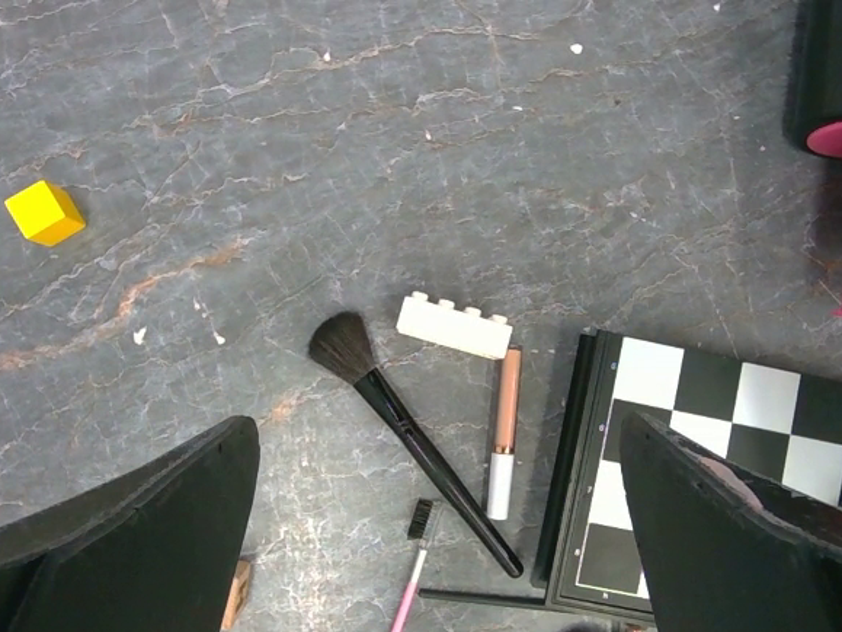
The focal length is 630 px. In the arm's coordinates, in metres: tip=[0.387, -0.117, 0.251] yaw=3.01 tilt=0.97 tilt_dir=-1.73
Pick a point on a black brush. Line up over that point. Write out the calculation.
Black brush: pixel (338, 350)
Going straight down, the gripper lands at: (421, 415)
Error right in the image: about -0.049 m
Error up in the image: about 0.038 m
Image right, in the arm's axes = (cos(yaw), sin(yaw)) = (cos(3.01), sin(3.01)) = (-0.991, 0.131)
Image up, in the arm's axes = (-sin(yaw), cos(yaw)) = (-0.131, -0.991)
Move = error right * image right + error up * image up = -0.049 * (-0.991, 0.131) + 0.038 * (-0.131, -0.991) = (0.044, -0.044) m
Goal = tip + move = (0.387, -0.117) + (0.044, -0.044) = (0.431, -0.161) m
Length of the move = sqrt(0.044^2 + (-0.044)^2) = 0.062 m
Lined up already (within 0.02 m)? 0.062 >= 0.02, so no
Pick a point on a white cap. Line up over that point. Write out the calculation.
White cap: pixel (500, 459)
Going straight down, the gripper lands at: (421, 415)
Error right in the image: about 0.047 m
Error up in the image: about -0.026 m
Image right, in the arm's axes = (cos(yaw), sin(yaw)) = (cos(3.01), sin(3.01)) = (-0.991, 0.131)
Image up, in the arm's axes = (-sin(yaw), cos(yaw)) = (-0.131, -0.991)
Move = error right * image right + error up * image up = 0.047 * (-0.991, 0.131) + (-0.026) * (-0.131, -0.991) = (-0.043, 0.032) m
Goal = tip + move = (0.387, -0.117) + (-0.043, 0.032) = (0.344, -0.085) m
Length of the move = sqrt((-0.043)^2 + 0.032^2) = 0.054 m
Lined up already (within 0.02 m)? 0.054 >= 0.02, so no
